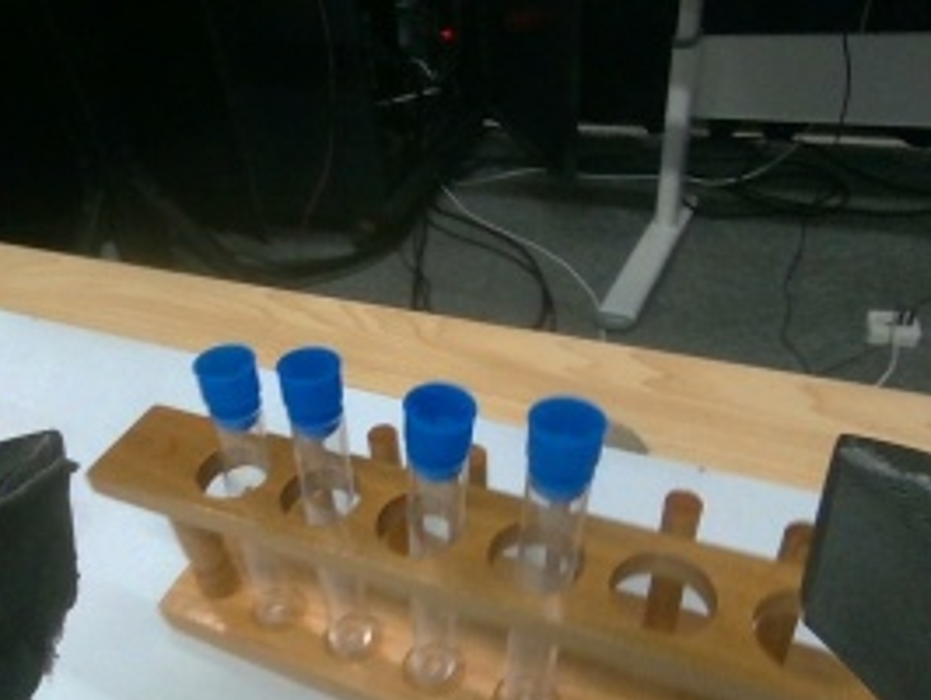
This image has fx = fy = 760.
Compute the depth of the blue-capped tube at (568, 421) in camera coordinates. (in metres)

0.158 metres

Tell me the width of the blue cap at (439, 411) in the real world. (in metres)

0.015 metres

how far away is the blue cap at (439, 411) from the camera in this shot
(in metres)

0.169 metres

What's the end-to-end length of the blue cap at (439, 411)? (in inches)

0.8 inches

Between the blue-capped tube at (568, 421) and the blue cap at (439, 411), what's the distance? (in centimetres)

2.8 centimetres

